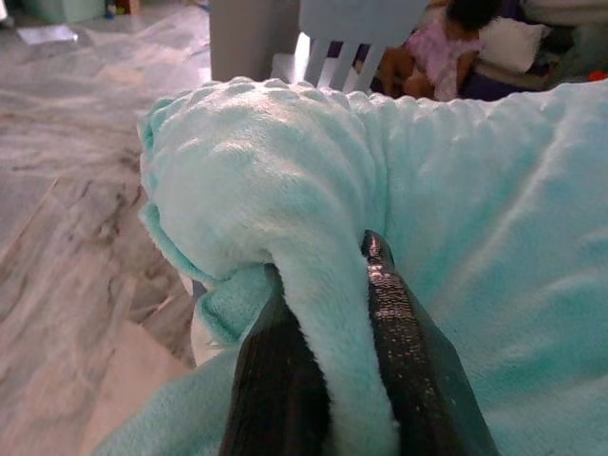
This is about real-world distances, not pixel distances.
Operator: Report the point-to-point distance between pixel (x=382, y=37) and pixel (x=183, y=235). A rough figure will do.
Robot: Approx. 1153mm
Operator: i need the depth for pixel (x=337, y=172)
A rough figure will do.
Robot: Approx. 90mm
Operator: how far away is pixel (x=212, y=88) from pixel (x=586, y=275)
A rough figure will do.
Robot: Approx. 127mm
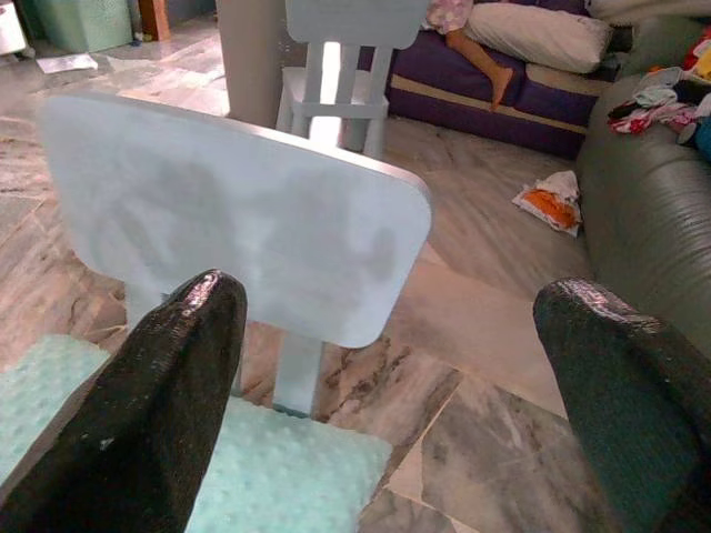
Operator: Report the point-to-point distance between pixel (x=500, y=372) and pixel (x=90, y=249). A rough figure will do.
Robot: Approx. 836mm
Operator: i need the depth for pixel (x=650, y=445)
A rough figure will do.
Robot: Approx. 68mm
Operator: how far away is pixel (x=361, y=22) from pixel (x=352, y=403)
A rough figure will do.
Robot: Approx. 876mm
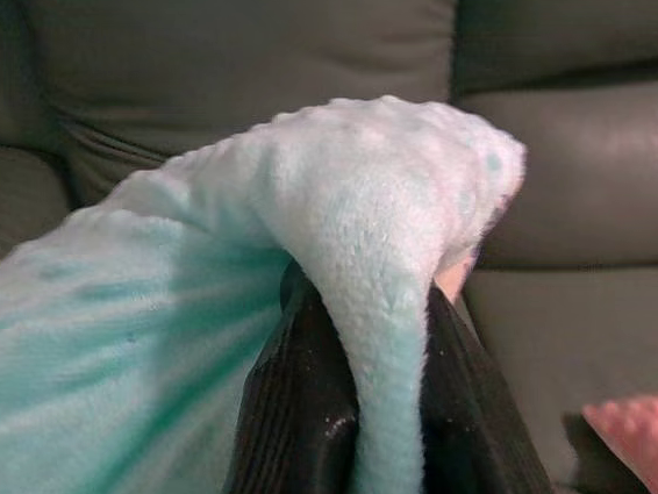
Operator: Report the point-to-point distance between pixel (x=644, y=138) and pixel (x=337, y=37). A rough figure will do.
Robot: Approx. 421mm
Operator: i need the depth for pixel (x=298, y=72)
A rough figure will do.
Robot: Approx. 514mm
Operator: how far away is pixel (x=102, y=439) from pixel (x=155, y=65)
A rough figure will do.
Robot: Approx. 499mm
